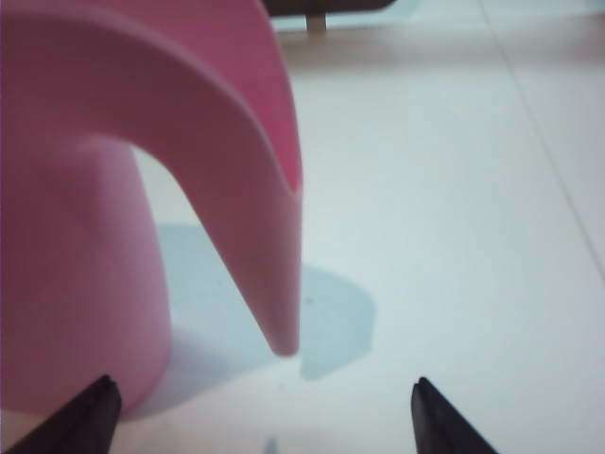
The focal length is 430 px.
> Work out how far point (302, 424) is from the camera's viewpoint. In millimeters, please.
219mm
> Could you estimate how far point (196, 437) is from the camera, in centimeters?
22.0cm
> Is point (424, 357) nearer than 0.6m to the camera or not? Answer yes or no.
Yes
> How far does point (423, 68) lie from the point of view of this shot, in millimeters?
445mm
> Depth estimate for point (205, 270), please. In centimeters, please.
29.3cm
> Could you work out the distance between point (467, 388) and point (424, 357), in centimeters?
2.6cm
